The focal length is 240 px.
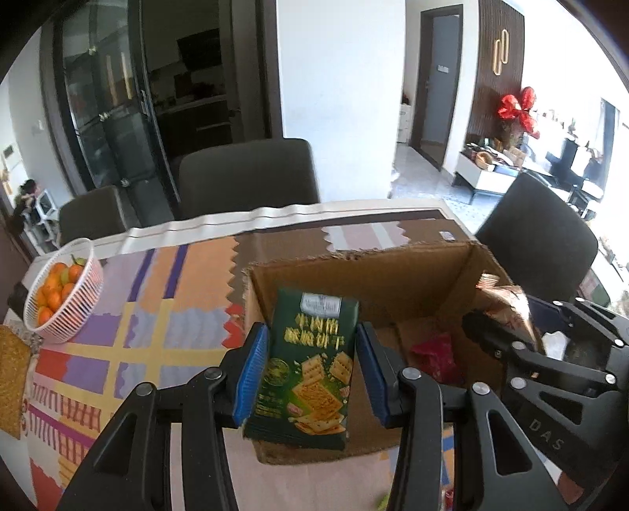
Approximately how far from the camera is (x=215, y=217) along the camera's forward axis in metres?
0.50

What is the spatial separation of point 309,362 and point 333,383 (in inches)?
0.61

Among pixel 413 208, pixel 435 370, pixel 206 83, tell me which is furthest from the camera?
pixel 206 83

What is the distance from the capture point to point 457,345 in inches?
10.06

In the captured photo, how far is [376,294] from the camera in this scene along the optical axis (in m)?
0.24

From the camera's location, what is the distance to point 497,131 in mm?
1626

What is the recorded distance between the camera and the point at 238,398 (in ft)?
0.22

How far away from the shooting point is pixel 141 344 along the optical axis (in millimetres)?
291

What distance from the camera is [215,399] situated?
0.217 ft

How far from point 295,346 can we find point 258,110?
52.86 inches

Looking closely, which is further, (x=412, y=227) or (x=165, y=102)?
(x=165, y=102)

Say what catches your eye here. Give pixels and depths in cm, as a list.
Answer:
- green cracker packet (311, 366): 10.8 cm
- red wrapper (434, 356): 25.2 cm
- patchwork cloth (157, 315): 32.8 cm

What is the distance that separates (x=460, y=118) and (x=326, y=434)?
2.69 m

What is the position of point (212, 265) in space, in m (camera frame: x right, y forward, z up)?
(-0.175, 0.401, 0.003)

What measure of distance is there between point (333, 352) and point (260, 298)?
11.5 centimetres

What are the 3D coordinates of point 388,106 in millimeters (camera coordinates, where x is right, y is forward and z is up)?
(390, 987, 818)

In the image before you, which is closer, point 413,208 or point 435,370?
point 435,370

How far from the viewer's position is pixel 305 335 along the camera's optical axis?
0.376 feet
